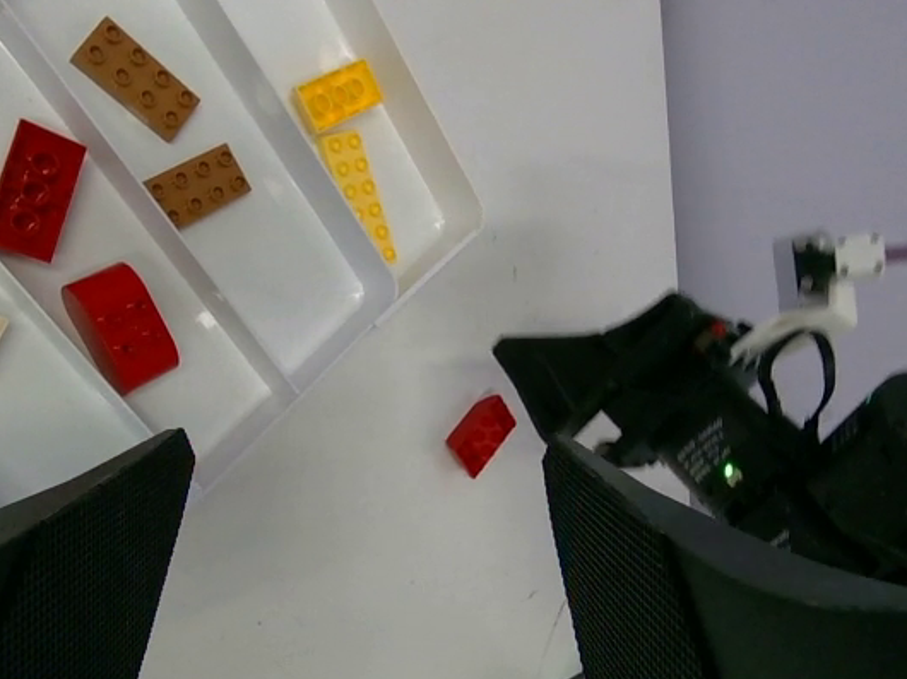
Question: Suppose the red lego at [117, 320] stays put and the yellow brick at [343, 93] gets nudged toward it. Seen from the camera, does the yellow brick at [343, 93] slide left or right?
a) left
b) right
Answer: a)

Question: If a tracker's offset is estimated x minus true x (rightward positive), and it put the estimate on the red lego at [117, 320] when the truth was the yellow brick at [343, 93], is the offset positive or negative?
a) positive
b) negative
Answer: b)

